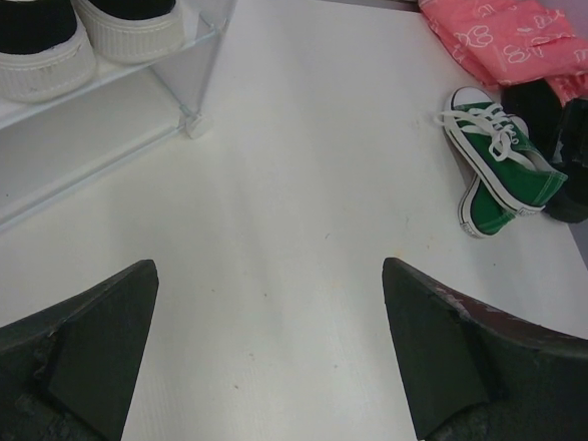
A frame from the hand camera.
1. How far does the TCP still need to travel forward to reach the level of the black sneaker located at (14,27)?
Around 0.145 metres
